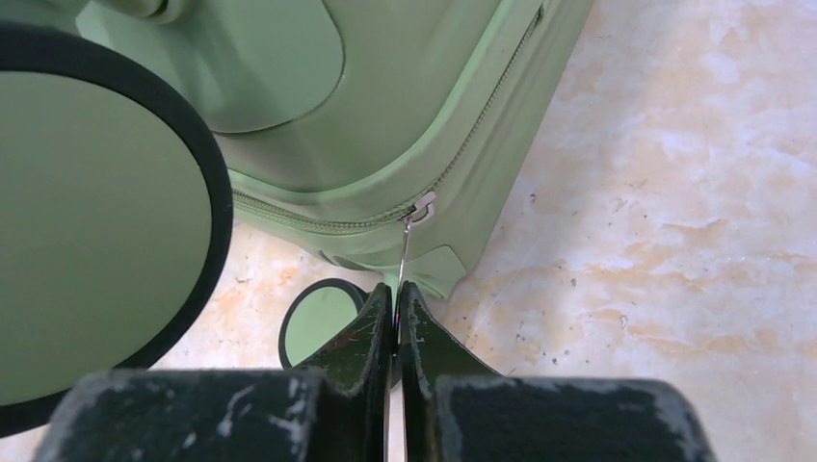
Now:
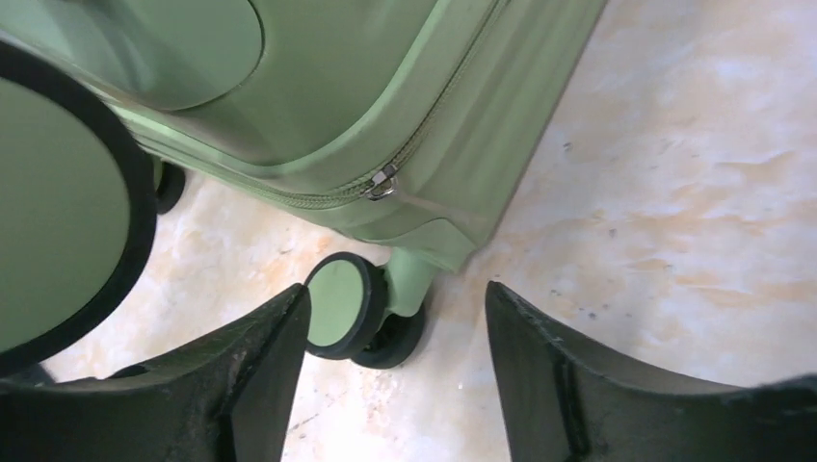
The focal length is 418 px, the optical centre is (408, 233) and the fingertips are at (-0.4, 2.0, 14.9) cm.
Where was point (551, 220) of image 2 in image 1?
[516, 267]
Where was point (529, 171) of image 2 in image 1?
[500, 218]
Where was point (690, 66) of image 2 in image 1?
[641, 135]
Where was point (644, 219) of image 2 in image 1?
[601, 272]
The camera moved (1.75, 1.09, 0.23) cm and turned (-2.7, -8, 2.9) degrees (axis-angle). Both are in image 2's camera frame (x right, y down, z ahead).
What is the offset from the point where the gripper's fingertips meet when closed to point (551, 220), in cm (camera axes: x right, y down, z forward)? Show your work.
Same point in image 1: (516, 267)
Lens distortion: small
Corrected for the turn = (516, 267) rotated by (2.7, 8, -2.9) degrees = (582, 241)
Parallax in x = 582 - 551 = 31 px
Pixels from centre = 582 - 408 = 174 px
Depth = (focal length · move right - pixels from centre · move ahead) / parallax = (418 · 1.75 - 174 · 0.23) / 31 = (731.5 - 40.02) / 31 = 691.48 / 31 = 22.3 cm
Right of the camera = (x - centre x) · depth / focal length = (551 - 408) · 22.3 / 418 = 7.6 cm
Down from the camera = (y - centre y) · depth / focal length = (220 - 233) · 22.3 / 418 = -0.7 cm
From the fingertips = (right, down, depth) - fingertips = (7.6, -0.7, 22.3) - (-0.4, 2.0, 14.9) = (8.0, -2.7, 7.4) cm
If I closed now, would that point be between the fingertips? no
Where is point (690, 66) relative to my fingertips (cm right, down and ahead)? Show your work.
Same point in image 1: (641, 135)
Lens distortion: small
Corrected for the turn = (641, 135) rotated by (2.7, 8, -2.9) degrees = (722, 89)
Parallax in x = 722 - 690 = 32 px
Pixels from centre = 722 - 408 = 314 px
Depth = (focal length · move right - pixels from centre · move ahead) / parallax = (418 · 1.75 - 314 · 0.23) / 32 = (731.5 - 72.22) / 32 = 659.28 / 32 = 20.6 cm
Right of the camera ≈ 14.1 cm
Down from the camera ≈ -8.4 cm
From the fingertips = (right, down, depth) - fingertips = (14.1, -8.4, 20.6) - (-0.4, 2.0, 14.9) = (14.5, -10.4, 5.7) cm
If I closed now, would that point be between the fingertips? no
